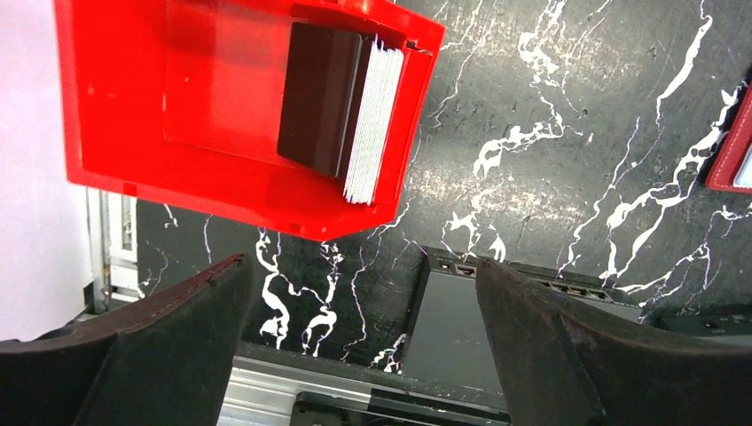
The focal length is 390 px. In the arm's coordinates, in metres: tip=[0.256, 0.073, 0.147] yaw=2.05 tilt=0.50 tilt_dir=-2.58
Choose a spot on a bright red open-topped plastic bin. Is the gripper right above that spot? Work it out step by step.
Bright red open-topped plastic bin: at (173, 64)
Where the gripper would land: (370, 197)
Offset right in the image: about -0.131 m
Offset up in the image: about 0.073 m
Image right, in the arm's axes = (cos(yaw), sin(yaw)) = (cos(2.05), sin(2.05)) = (-0.461, 0.887)
Image up, in the arm's axes = (-sin(yaw), cos(yaw)) = (-0.887, -0.461)
Move = offset right * image right + offset up * image up = -0.131 * (-0.461, 0.887) + 0.073 * (-0.887, -0.461) = (-0.004, -0.150) m
Target = tip + move = (0.256, 0.073) + (-0.004, -0.150) = (0.252, -0.077) m
Length of the move = sqrt((-0.004)^2 + (-0.150)^2) = 0.150 m
Lined up (within 0.02 m)? 0.150 >= 0.02, so no
